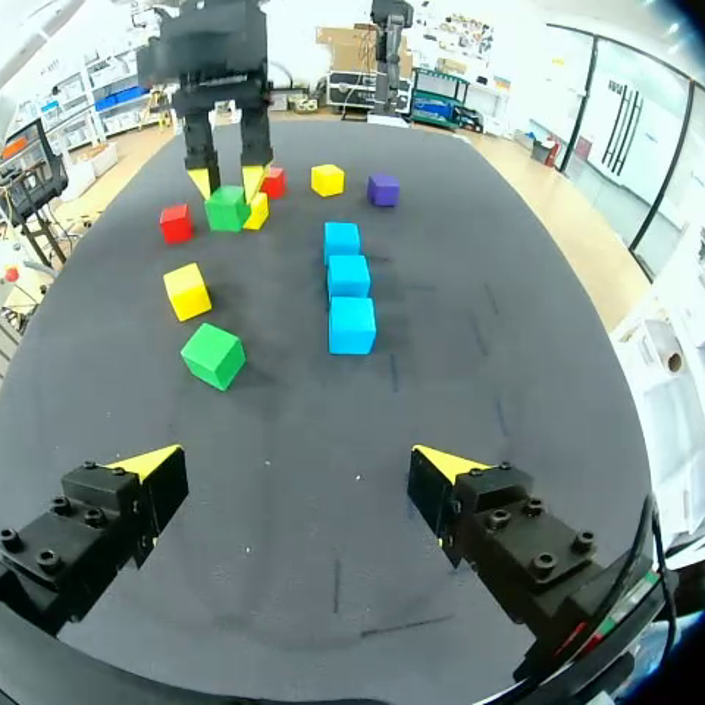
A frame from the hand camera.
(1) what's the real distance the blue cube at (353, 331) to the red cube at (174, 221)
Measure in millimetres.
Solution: Somewhere around 223 mm.
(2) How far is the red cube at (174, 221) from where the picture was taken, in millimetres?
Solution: Around 286 mm.
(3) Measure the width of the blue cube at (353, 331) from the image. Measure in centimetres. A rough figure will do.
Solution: Best guess: 3 cm.
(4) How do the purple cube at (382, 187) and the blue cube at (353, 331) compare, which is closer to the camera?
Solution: The blue cube, I think.
